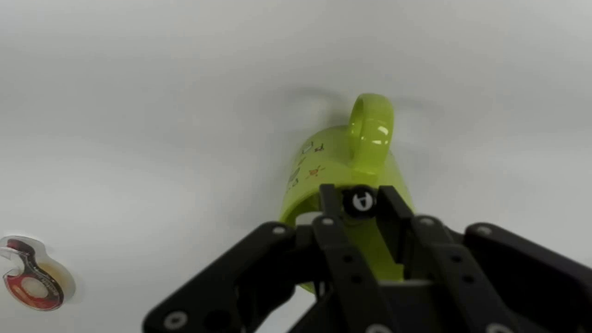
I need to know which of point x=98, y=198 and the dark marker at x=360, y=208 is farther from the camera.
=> point x=98, y=198
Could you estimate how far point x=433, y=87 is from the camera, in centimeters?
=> about 24.2cm
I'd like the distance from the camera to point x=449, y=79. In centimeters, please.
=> about 23.9cm
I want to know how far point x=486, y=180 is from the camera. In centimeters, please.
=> about 27.1cm
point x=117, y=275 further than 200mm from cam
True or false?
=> true
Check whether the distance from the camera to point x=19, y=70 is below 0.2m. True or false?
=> false
